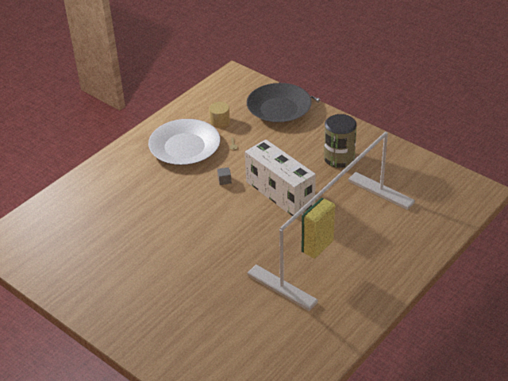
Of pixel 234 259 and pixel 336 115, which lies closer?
pixel 234 259

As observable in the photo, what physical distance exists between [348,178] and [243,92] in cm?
42.6

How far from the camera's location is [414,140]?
3.431 meters

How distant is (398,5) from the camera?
4141 millimetres

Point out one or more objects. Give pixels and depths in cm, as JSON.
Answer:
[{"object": "plate", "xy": [279, 101], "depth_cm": 235.1}]

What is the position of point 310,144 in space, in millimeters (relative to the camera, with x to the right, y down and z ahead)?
(138, -111, 2226)

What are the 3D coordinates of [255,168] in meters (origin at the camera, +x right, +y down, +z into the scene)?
(0.004, -0.049, 2.067)

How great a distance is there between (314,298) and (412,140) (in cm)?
170.1

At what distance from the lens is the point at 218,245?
6.500 feet

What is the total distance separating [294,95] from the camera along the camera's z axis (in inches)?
92.83

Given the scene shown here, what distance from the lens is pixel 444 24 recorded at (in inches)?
158.16

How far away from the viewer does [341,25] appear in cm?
403.6

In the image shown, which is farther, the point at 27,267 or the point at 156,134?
the point at 156,134

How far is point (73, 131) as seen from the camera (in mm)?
3530

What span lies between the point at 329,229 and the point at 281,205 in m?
0.220

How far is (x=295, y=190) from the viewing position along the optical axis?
1.985 m

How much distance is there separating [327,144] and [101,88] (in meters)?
1.702

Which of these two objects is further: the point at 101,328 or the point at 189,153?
the point at 189,153
